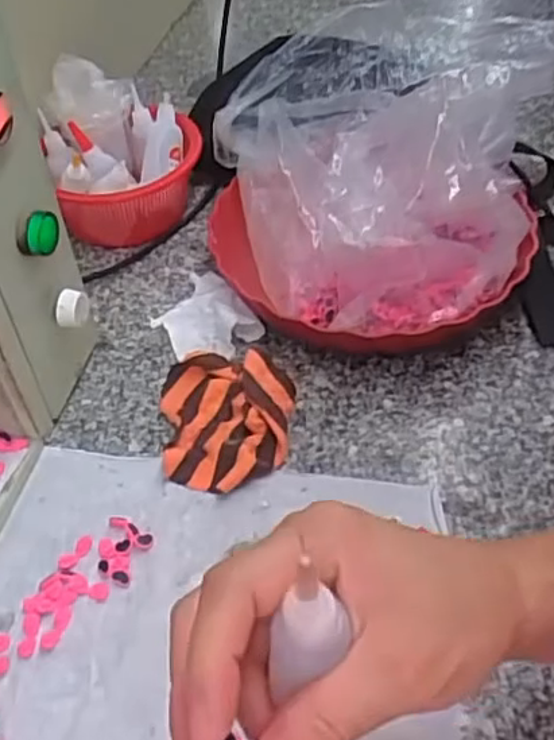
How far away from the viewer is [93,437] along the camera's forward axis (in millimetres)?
532

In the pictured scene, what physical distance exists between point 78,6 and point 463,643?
56.82 inches

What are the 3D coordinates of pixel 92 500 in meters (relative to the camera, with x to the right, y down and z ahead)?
(-0.120, 0.084, 0.496)

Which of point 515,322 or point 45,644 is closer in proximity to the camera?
point 45,644

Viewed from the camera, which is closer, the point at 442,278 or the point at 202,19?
the point at 442,278

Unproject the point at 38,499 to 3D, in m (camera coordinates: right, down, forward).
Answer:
(-0.155, 0.084, 0.495)

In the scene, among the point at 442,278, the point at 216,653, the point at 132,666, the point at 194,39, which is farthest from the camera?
the point at 194,39

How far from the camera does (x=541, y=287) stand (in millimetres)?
630

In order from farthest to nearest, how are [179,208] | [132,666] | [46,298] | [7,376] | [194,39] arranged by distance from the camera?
1. [194,39]
2. [179,208]
3. [46,298]
4. [7,376]
5. [132,666]

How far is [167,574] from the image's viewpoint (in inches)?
18.12

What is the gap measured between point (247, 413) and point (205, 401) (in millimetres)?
39

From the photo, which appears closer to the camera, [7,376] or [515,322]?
[7,376]

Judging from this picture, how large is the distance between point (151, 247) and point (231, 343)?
15.0 cm

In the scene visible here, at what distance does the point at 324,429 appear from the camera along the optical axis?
52.8 cm

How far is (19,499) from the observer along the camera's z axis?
19.33 inches

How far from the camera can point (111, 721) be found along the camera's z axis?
404mm

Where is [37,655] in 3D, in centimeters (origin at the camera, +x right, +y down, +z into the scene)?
(-13.4, 15.8, 42.9)

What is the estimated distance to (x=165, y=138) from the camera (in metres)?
0.675

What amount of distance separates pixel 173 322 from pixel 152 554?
0.195 m

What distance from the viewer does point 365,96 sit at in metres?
0.608

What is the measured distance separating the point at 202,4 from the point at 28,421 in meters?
0.735

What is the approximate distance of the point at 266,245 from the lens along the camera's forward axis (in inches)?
23.51

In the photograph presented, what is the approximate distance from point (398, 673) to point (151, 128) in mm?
562
